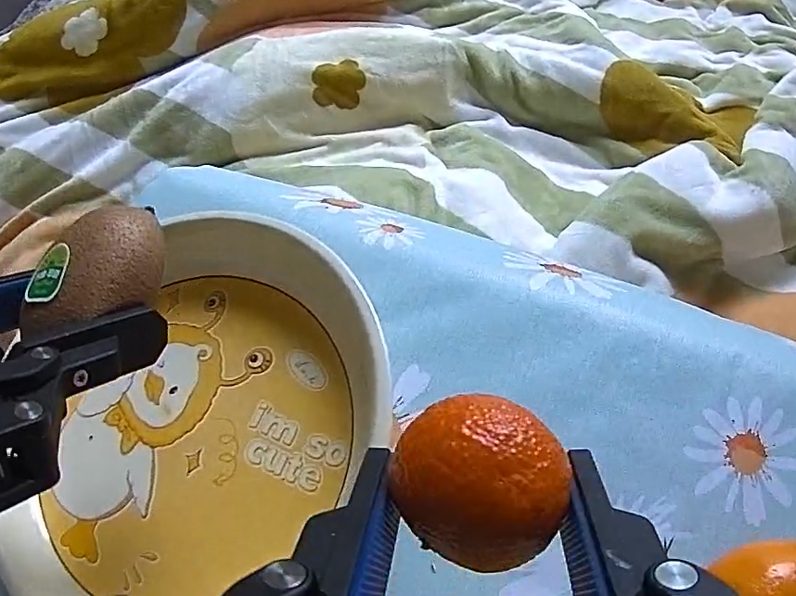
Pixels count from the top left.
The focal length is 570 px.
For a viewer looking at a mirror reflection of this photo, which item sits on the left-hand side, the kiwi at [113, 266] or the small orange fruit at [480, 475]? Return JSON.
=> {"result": "the small orange fruit"}
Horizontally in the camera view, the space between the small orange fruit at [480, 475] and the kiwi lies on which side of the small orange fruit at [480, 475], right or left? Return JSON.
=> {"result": "left"}
